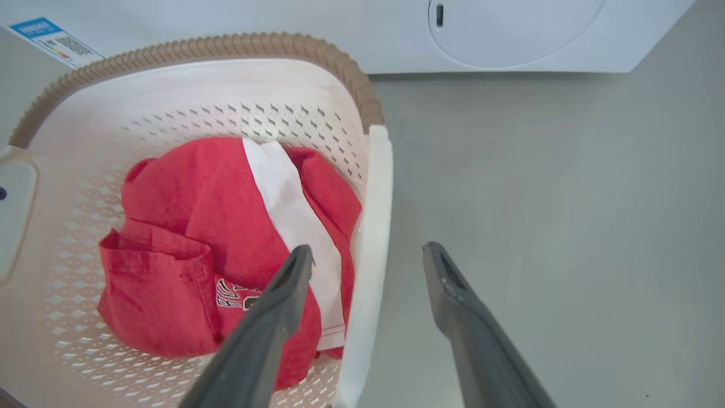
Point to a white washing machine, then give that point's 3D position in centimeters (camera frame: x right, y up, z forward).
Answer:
(510, 34), at (11.9, 13.6, 21.6)

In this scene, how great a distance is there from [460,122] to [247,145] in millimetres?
200

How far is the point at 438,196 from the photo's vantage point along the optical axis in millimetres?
265

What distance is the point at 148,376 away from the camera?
0.670ft

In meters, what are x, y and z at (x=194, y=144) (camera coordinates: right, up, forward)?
(-0.126, 0.045, 0.207)

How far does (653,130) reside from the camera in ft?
0.75

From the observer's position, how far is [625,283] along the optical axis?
0.705ft

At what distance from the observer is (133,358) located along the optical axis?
21.7cm

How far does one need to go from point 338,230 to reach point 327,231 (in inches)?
0.40

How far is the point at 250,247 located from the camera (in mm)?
201

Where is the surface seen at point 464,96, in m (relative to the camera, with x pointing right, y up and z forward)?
(0.104, 0.109, 0.278)

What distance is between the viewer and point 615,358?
0.21 meters

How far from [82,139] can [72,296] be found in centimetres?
13.1

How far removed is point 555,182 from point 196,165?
30.1 cm

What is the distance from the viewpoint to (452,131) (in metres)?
0.27
